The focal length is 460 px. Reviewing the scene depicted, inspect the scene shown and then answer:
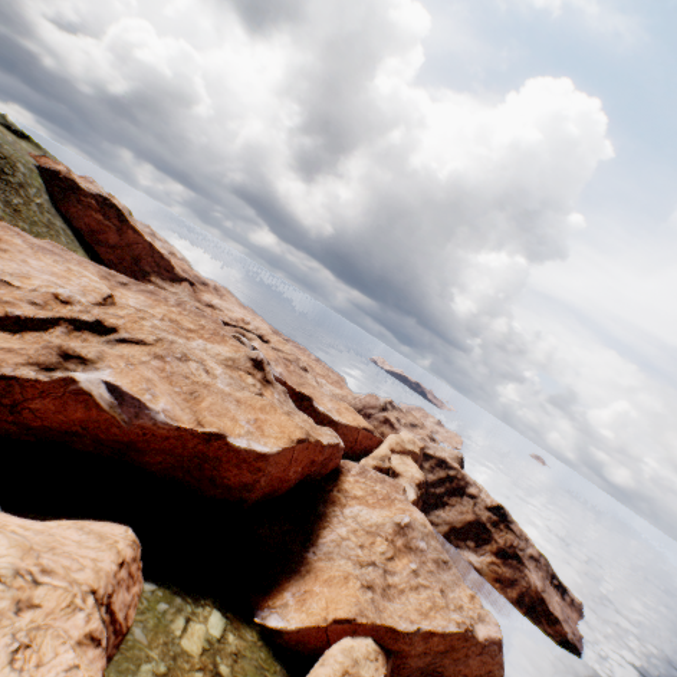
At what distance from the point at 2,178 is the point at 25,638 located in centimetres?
5415

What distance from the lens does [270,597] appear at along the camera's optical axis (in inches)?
1418

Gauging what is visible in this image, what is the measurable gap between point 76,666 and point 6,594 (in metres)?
4.15

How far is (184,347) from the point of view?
49994 mm

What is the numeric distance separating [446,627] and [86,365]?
113ft

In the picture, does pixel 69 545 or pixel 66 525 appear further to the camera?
pixel 66 525

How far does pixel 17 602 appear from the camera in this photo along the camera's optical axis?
19.0 meters

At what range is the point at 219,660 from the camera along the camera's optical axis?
28.5 m

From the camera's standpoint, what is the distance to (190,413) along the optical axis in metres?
37.3

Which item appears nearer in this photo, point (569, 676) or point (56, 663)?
point (56, 663)

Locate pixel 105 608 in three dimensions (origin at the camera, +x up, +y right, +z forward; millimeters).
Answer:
(-13157, -11245, 22831)

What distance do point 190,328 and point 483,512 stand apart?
2171 inches

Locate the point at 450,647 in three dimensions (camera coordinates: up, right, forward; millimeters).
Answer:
(-25518, 9323, 37454)

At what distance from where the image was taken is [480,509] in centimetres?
7611

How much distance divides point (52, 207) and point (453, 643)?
6892cm

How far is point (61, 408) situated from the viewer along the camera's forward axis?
2896 cm

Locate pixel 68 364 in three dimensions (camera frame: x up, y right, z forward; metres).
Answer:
(-1.76, -17.87, 31.40)

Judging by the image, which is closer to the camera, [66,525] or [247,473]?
[66,525]

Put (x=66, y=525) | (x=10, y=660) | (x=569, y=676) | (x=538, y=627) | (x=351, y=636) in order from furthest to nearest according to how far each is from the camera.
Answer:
1. (x=538, y=627)
2. (x=569, y=676)
3. (x=351, y=636)
4. (x=66, y=525)
5. (x=10, y=660)

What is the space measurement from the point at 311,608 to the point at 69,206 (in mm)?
61372

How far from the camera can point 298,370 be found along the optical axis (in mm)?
80305

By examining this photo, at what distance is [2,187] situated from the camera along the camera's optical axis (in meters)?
54.0

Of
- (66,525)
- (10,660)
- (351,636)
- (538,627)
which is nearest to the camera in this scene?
(10,660)
